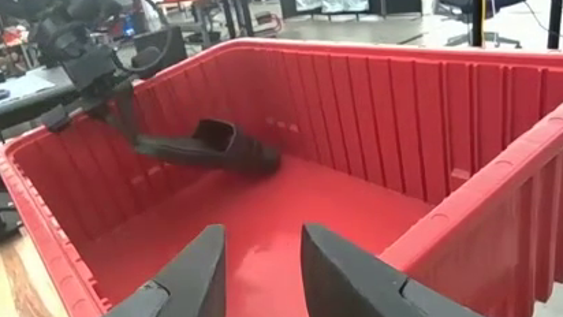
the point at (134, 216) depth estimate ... 721 mm
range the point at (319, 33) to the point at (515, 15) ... 2301 mm
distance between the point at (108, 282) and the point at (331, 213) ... 323 mm
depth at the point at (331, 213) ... 624 mm
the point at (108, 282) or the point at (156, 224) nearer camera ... The point at (108, 282)
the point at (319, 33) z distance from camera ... 5664 mm
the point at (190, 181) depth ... 775 mm
